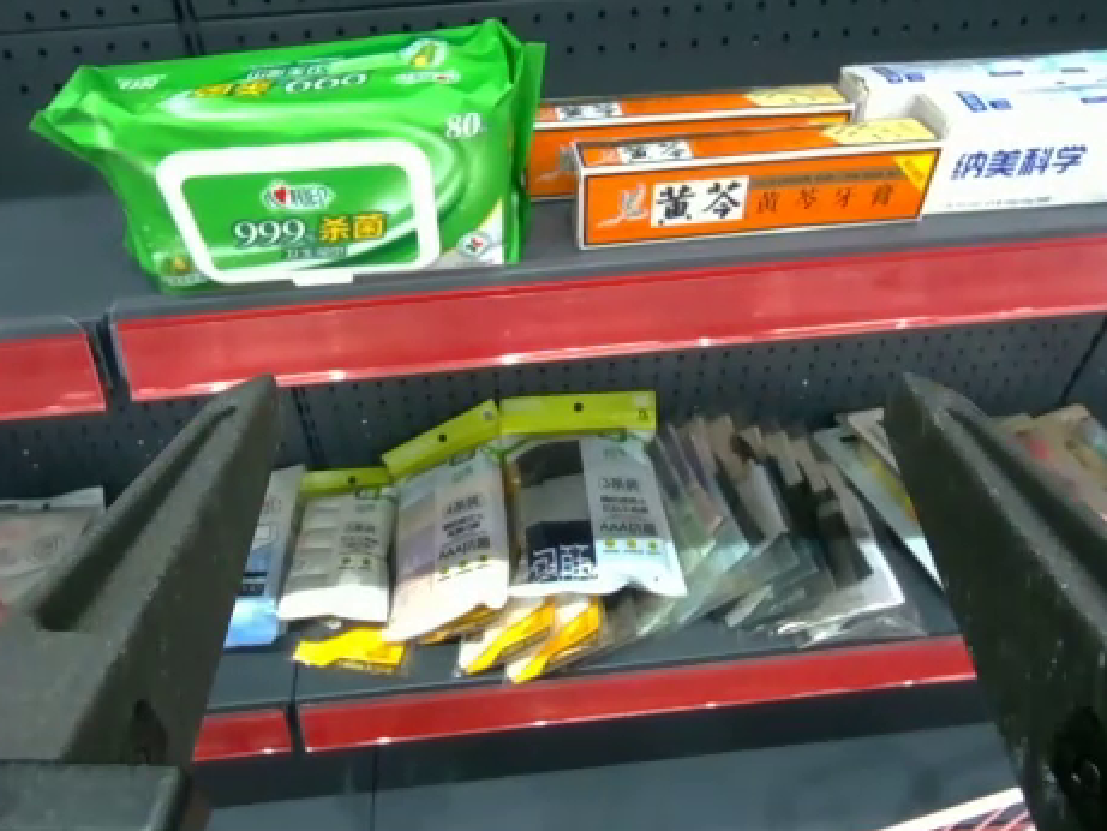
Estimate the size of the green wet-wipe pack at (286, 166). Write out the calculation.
True span ≈ 18.7 cm
Endpoints: (111, 187), (529, 138)
Span in the image = √((529 - 111)² + (187 - 138)²) = 421 px
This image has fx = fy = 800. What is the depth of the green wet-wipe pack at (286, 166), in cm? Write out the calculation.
Distance = focal length · true span / span in the image = 800 · 18.7 / 421 = 35.5 cm
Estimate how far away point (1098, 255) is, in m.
0.43
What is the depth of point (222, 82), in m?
0.35
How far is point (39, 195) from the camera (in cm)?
50.1
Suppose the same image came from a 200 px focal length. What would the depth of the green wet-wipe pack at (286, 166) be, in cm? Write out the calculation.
Distance = focal length · true span / span in the image = 200 · 18.7 / 421 = 8.9 cm
